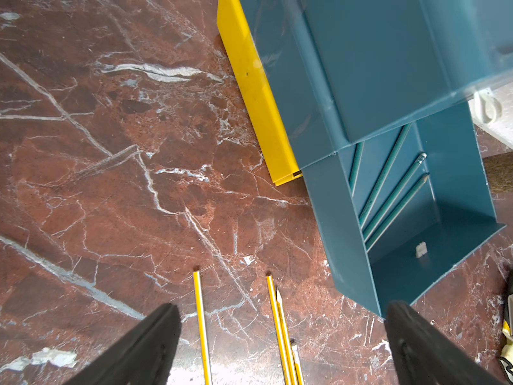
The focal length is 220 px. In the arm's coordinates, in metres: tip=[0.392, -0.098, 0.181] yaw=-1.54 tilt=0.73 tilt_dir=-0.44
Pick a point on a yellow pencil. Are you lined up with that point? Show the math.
Yellow pencil: pixel (197, 273)
Spot straight below the gripper: (225, 262)
Error right in the picture ≈ -0.031 m
Error up in the picture ≈ -0.010 m
Picture right, in the arm's axes = (cos(yaw), sin(yaw)) = (cos(-1.54), sin(-1.54)) = (0.031, -1.000)
Picture up, in the arm's axes = (-sin(yaw), cos(yaw)) = (1.000, 0.031)
Move = error right × picture right + error up × picture up = -0.031 × (0.031, -1.000) + (-0.010) × (1.000, 0.031) = (-0.011, 0.031) m
Target = tip + move = (0.392, -0.098) + (-0.011, 0.031) = (0.381, -0.067) m
Length of the move = √((-0.011)² + 0.031²) = 0.033 m
Lined up (within 0.02 m)? 0.033 ≥ 0.02, so no
